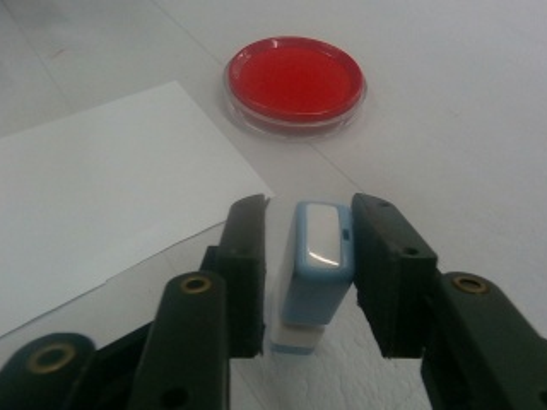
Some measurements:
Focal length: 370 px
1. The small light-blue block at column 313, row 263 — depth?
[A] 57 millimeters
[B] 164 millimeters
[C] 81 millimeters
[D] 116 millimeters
C
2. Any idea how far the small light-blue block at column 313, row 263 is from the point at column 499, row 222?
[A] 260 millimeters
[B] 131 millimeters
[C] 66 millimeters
B
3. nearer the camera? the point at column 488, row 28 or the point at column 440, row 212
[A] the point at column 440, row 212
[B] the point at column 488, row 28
A
